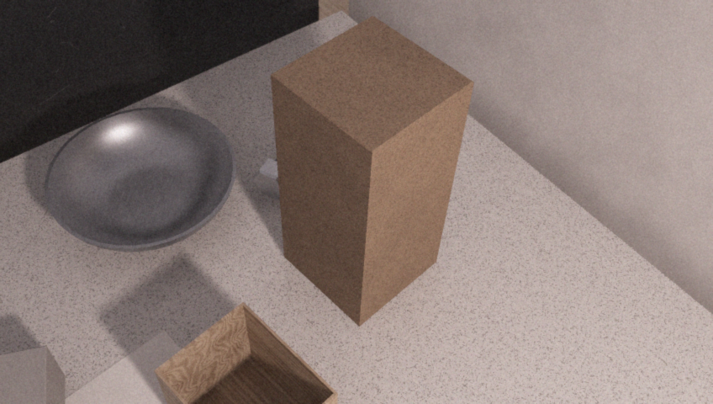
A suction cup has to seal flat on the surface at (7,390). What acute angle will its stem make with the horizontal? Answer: 90°
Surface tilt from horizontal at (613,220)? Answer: 90°
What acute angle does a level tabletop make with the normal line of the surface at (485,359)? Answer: 90°
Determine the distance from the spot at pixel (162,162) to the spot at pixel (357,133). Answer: 299 millimetres
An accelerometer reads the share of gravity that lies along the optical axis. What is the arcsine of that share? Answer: 51°
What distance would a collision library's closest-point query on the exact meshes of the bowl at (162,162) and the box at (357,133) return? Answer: 55 millimetres
